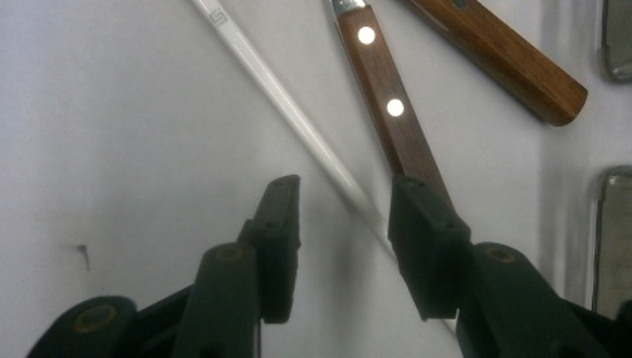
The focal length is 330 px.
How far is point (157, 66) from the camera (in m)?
0.115
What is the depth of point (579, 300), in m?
0.133
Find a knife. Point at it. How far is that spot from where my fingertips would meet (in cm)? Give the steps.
Where the fingertips would meet: at (341, 198), depth ~ 11.2 cm
Knife: at (400, 133), depth ~ 11.3 cm
Forward = object depth - fingertip depth = 11.3 - 11.2 = 0.1 cm
Right of the fingertips ~ 2.1 cm
Down from the fingertips ~ -2.3 cm
Total distance = sqrt(forward**2 + right**2 + down**2) = sqrt(0.1**2 + 2.1**2 + (-2.3)**2) = 3.1 cm
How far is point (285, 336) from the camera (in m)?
0.123
